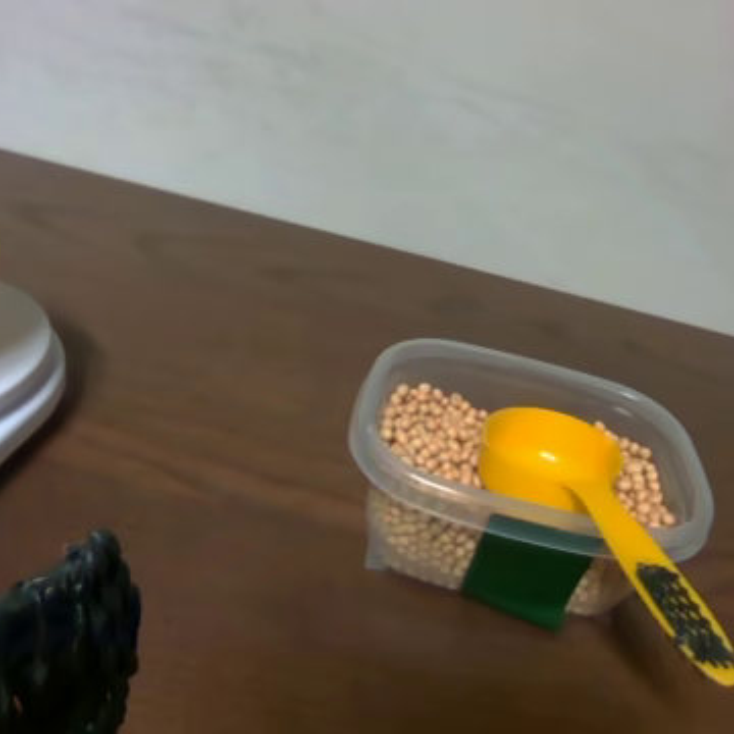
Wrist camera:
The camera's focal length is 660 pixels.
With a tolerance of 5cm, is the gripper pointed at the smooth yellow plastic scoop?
nope
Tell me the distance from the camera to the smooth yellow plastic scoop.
The distance between the lens and the smooth yellow plastic scoop is 29.3cm.
